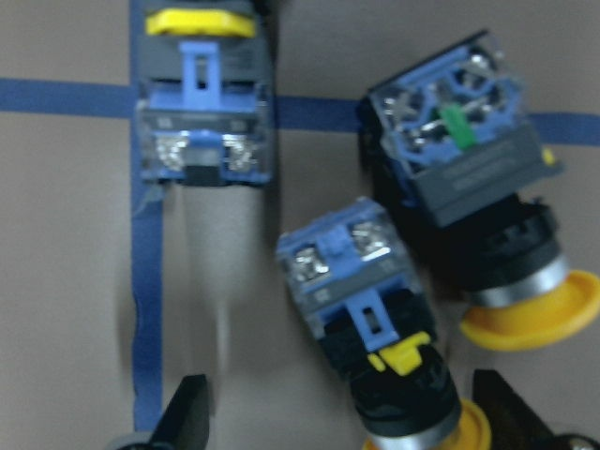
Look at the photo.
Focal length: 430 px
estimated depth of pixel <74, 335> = 144 mm.
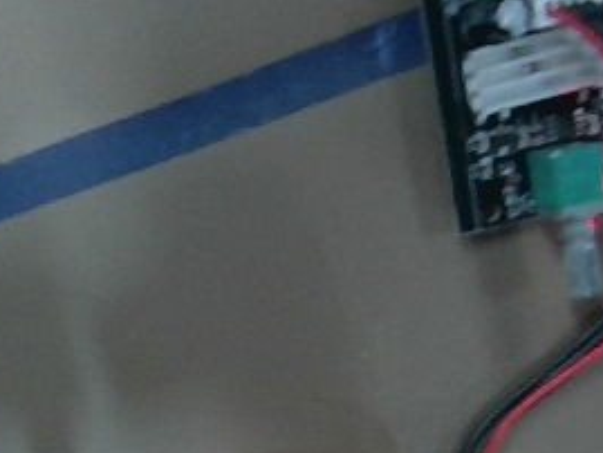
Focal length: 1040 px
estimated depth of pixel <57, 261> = 192 mm.
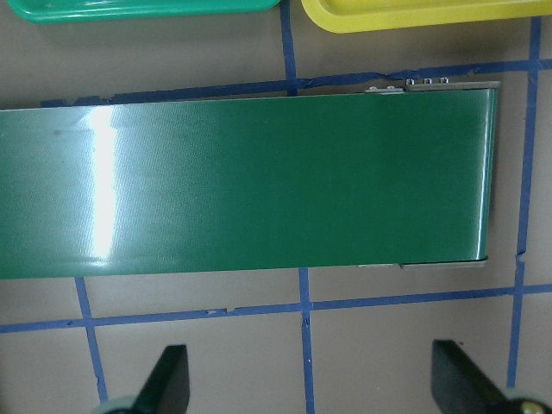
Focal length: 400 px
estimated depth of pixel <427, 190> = 342 mm.
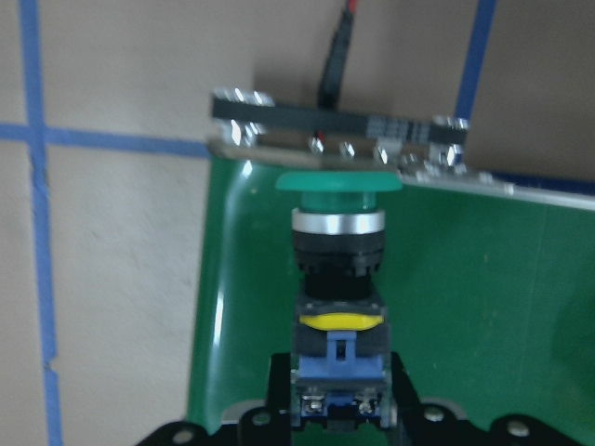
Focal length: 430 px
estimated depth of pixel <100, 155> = 246 mm.
